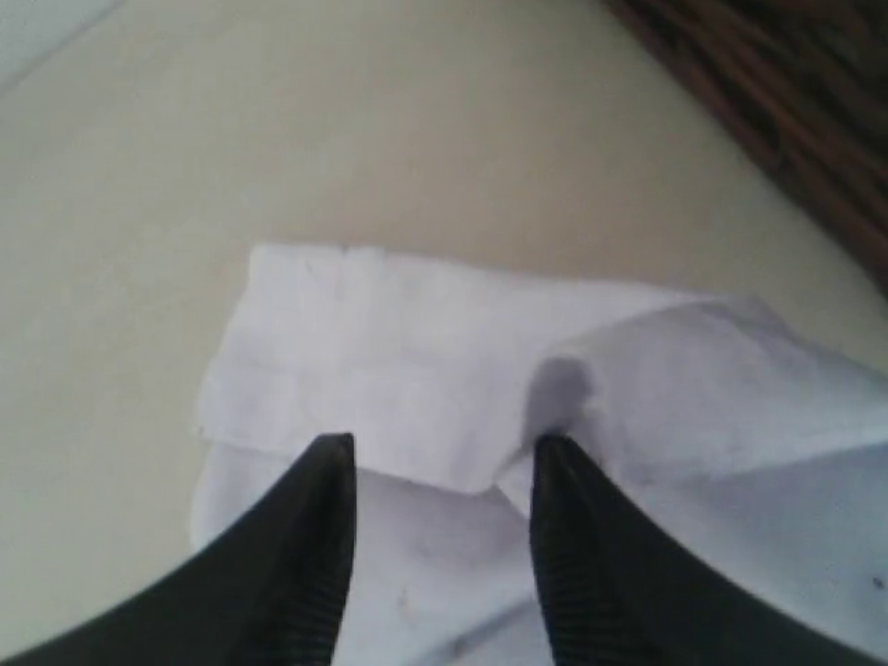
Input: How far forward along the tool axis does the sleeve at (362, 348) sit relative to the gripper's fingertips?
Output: About 6.8 centimeters
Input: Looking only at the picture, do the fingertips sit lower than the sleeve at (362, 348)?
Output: Yes
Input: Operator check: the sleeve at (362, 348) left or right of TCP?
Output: Left
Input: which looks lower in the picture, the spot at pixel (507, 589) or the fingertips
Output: The spot at pixel (507, 589)
